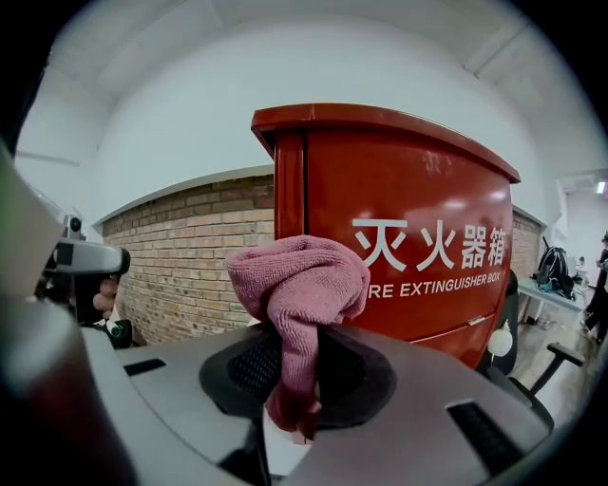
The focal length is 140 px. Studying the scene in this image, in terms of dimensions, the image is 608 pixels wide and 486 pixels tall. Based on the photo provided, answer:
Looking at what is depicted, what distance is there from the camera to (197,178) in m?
0.514

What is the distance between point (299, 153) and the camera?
102 mm

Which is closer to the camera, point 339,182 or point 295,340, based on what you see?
point 295,340

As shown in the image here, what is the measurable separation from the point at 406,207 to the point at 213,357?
0.153 m

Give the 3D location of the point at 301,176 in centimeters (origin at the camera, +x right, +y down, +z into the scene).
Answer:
(0.0, -5.7, 10.4)

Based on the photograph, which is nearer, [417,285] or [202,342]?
[202,342]

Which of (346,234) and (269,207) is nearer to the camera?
(346,234)

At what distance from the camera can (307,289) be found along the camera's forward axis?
7.7 centimetres

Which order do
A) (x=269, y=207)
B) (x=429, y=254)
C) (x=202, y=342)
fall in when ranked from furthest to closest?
(x=269, y=207), (x=429, y=254), (x=202, y=342)

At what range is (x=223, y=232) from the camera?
652mm

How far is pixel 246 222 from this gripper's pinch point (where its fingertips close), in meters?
0.617

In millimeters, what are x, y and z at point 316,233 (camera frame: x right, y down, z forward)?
(11, -12, 107)

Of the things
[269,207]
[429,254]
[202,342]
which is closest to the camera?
[202,342]

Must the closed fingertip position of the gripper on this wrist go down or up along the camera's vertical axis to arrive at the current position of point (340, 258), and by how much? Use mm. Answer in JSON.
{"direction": "up", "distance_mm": 47}

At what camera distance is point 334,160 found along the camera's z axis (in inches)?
3.92

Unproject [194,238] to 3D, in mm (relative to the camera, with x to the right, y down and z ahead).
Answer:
(-577, -57, 666)

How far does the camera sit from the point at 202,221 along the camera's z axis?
0.653 metres

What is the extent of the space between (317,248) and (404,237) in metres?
0.071

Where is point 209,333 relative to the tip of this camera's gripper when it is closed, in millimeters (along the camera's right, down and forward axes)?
(-564, 469, 618)

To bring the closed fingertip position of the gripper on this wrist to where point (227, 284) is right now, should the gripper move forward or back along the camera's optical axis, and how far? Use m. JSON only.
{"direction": "forward", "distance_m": 0.572}

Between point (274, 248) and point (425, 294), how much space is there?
137 millimetres

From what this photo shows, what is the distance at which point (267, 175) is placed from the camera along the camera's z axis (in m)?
0.611

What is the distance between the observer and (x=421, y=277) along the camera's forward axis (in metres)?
0.102

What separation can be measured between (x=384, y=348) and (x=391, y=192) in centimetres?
10.6

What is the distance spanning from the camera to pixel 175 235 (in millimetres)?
673

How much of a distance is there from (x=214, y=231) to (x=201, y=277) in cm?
26.9

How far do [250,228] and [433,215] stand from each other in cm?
65.4
